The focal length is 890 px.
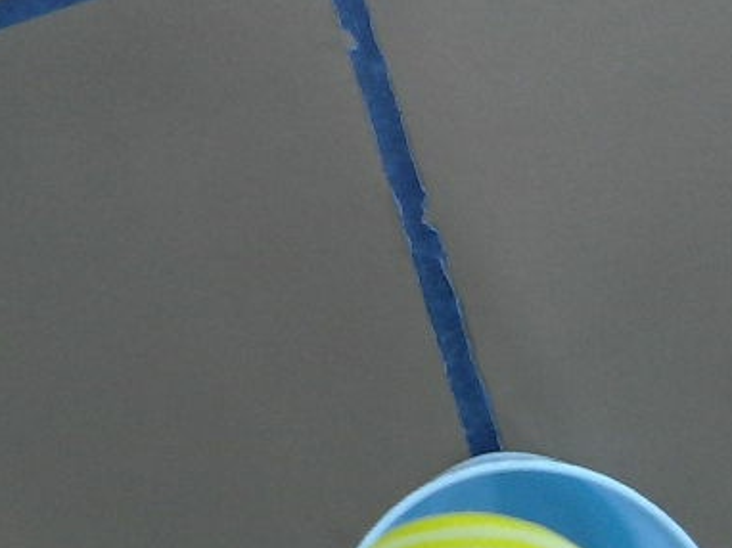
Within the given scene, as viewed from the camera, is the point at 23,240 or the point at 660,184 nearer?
the point at 660,184

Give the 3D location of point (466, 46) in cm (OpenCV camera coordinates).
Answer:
(3.0, -6.7, 25.8)

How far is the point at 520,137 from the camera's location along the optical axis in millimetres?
255

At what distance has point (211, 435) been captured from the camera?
26.2 cm

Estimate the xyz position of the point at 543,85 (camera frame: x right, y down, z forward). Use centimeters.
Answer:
(5.2, -5.5, 25.5)

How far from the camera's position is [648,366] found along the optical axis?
9.75 inches

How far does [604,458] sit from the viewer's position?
0.248m

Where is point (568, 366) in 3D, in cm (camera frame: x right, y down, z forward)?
(5.7, 2.6, 25.0)

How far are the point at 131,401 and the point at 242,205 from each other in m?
0.066

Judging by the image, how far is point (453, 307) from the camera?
255mm

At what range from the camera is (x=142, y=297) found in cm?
26.6

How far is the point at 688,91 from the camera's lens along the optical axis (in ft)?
0.819

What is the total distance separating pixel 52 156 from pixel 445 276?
0.125 meters

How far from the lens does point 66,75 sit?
0.894 ft

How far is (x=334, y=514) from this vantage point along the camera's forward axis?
256 millimetres

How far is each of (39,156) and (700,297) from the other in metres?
0.200

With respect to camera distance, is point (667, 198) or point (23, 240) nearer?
point (667, 198)

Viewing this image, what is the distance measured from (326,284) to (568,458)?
0.084 metres

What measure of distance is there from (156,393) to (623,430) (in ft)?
0.440
